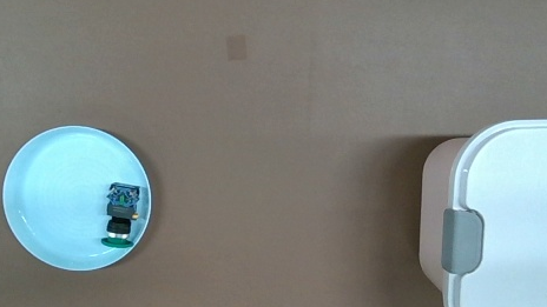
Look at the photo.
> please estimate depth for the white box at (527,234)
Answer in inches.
roughly 17.5 inches
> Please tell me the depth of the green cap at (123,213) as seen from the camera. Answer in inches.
roughly 22.1 inches
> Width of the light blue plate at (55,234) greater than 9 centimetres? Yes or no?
yes
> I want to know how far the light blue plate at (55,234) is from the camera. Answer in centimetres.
roughly 58.7 centimetres
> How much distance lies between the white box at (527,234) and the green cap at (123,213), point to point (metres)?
roughly 0.440 metres
